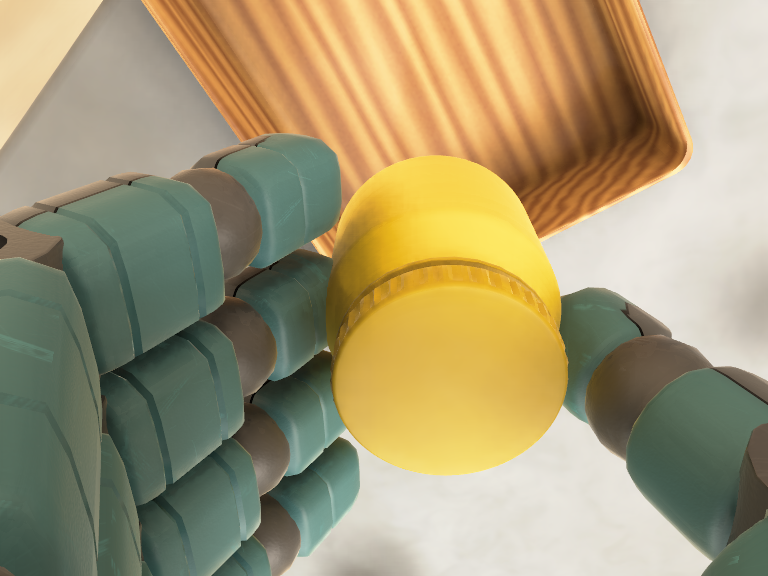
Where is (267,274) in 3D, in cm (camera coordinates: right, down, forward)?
(-2.6, -0.3, 15.1)

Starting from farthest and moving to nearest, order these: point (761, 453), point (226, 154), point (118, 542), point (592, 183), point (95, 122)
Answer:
point (95, 122), point (592, 183), point (226, 154), point (761, 453), point (118, 542)

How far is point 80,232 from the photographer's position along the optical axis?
0.328 feet

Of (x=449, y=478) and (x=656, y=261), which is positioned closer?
(x=656, y=261)

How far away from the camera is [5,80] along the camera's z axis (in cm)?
81.9

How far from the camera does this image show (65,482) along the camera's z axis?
0.208 feet

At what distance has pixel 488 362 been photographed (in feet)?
0.433

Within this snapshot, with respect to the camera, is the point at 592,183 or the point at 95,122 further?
the point at 95,122

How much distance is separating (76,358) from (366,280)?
71 millimetres

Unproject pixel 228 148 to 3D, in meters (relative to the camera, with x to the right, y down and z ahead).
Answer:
(-0.032, -0.029, 0.140)

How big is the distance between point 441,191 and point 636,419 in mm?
64

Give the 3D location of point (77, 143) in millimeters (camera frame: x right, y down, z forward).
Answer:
(-143, -67, 316)

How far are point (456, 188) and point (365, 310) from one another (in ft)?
0.146

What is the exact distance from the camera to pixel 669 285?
1.154 feet

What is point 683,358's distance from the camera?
138mm

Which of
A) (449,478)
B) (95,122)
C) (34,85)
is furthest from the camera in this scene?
(34,85)

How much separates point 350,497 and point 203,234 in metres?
0.100

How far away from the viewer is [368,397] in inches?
5.36

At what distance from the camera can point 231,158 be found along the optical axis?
13.3cm

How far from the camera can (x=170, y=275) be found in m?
0.111

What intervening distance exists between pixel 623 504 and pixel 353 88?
0.306 metres

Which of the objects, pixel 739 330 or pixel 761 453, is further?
pixel 739 330

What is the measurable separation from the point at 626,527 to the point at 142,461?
0.396 meters
